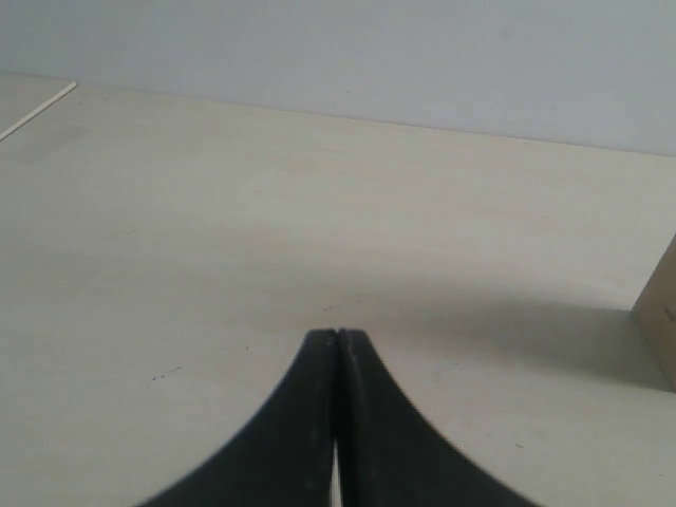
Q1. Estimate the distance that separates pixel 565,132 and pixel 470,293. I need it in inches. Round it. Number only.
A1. 13

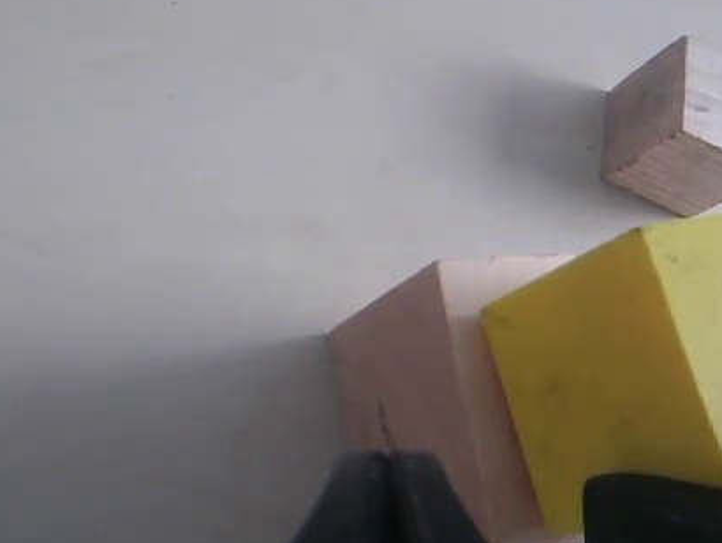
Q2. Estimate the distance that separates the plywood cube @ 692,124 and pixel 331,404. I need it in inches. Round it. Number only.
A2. 7

